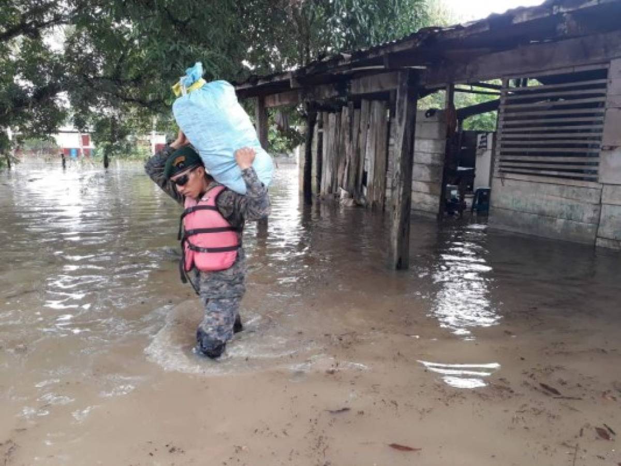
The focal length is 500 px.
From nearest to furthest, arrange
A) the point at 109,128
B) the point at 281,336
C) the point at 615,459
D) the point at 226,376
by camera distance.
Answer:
the point at 615,459, the point at 226,376, the point at 281,336, the point at 109,128

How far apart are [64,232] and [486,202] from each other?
9.14m

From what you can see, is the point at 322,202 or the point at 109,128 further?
the point at 109,128

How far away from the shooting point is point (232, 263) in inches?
146

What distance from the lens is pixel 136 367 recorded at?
12.5ft

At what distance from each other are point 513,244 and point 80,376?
22.4 ft

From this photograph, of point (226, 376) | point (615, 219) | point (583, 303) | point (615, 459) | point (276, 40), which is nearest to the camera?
point (615, 459)

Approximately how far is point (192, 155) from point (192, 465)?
2.05 m

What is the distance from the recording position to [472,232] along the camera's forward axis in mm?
9516

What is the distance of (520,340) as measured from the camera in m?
4.27

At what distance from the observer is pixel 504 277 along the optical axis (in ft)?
20.9

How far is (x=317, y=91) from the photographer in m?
8.62

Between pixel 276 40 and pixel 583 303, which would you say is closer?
pixel 583 303

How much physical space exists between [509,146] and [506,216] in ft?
4.12

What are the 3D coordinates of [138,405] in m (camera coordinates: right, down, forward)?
(-1.13, 1.13, 3.27)

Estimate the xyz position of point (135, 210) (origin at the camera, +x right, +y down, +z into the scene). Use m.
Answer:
(-4.48, -0.56, 12.76)

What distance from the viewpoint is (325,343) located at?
4.26 m

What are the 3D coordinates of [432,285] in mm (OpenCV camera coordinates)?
(1471, 628, 6000)

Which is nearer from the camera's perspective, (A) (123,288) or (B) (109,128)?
(A) (123,288)

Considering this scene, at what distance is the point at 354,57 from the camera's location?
587cm

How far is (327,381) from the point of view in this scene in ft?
11.7

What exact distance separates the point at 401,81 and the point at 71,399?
190 inches

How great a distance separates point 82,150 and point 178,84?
147ft
